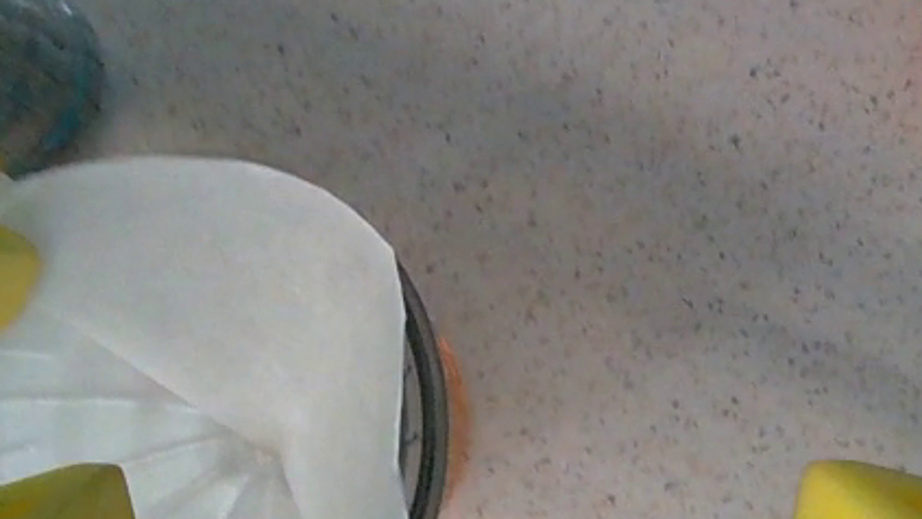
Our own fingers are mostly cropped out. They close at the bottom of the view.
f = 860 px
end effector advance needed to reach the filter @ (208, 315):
7.0 cm
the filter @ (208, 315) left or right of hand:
Left
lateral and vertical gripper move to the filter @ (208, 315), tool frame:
Left by 4.8 cm, down by 2.3 cm
